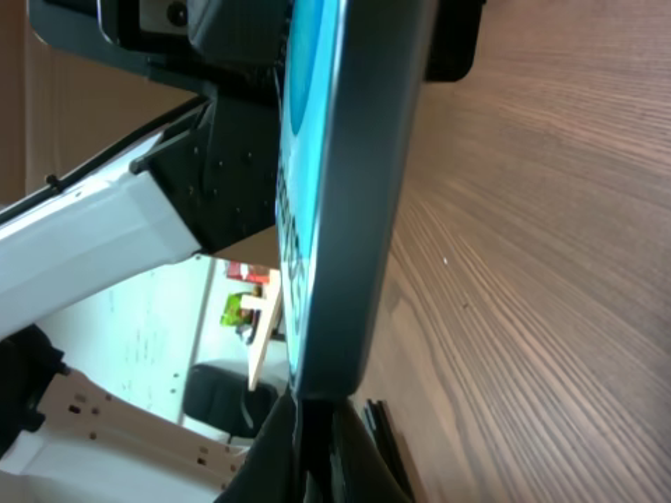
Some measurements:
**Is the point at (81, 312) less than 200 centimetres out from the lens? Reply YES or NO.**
NO

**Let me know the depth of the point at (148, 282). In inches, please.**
Estimated at 96.9 inches.

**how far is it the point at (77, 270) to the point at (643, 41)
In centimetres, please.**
Roughly 37.2 centimetres.

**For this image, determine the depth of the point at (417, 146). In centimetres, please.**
Roughly 62.2 centimetres from the viewpoint.

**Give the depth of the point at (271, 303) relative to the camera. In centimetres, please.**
Its depth is about 226.2 centimetres.

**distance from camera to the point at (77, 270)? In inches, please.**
9.3 inches or so.

